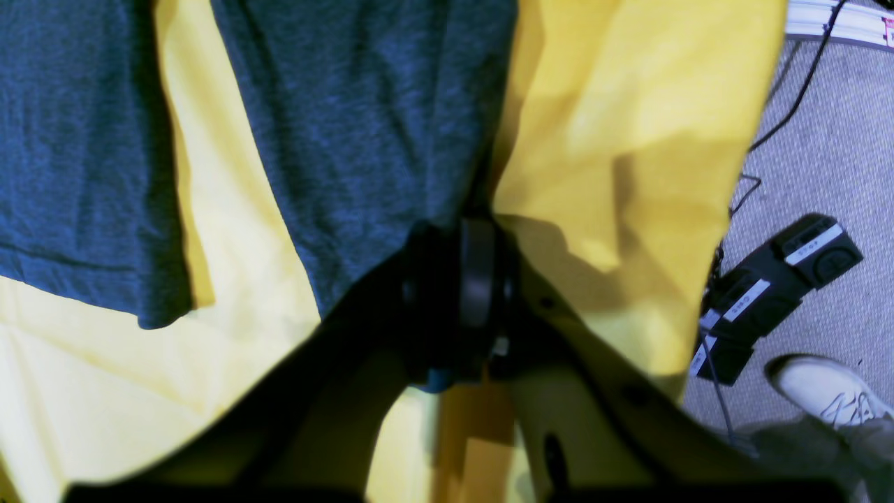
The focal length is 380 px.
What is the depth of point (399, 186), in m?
0.120
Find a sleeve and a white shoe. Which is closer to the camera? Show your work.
Sleeve: at (363, 140), depth: about 12.0 cm
White shoe: at (825, 390), depth: about 70.3 cm
Comparison: 12.0 < 70.3
Answer: sleeve
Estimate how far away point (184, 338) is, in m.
0.177
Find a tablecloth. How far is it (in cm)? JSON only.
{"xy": [614, 140], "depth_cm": 9.6}
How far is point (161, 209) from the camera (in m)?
0.148
